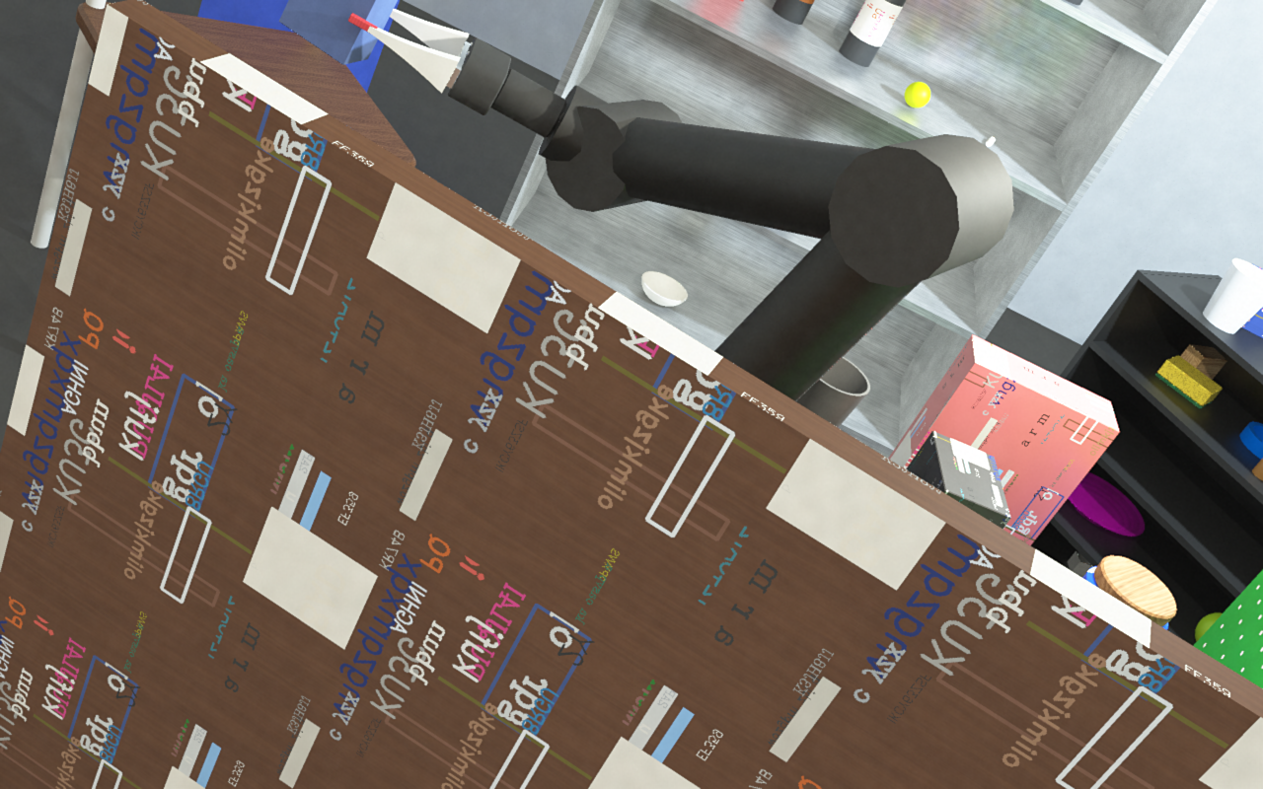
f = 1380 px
**please estimate depth for the point at (540, 166)
[m] No need to be exact.**
2.5 m.

**need distance the point at (684, 144) to the point at (991, 459)
[m] No need to be exact.**
0.4 m.

**Would you say the point at (1135, 189) is behind the point at (277, 371), depth-wise, from the camera's view? (yes/no)**
Yes.

**Compared with the point at (684, 144), is the point at (398, 516) closer to the camera? (yes/no)**
Yes.

**What is the distance between the point at (573, 147) and the point at (1135, 189), measured point to point? [m] No need to be exact.**
3.0 m.

**Could you estimate how far the point at (991, 459) is from the camera? [m] No need to be exact.**
1.3 m.

**Tell me how far into the scene the point at (573, 147) sits, measured from the camera. [m] No need to be exact.**
1.3 m.

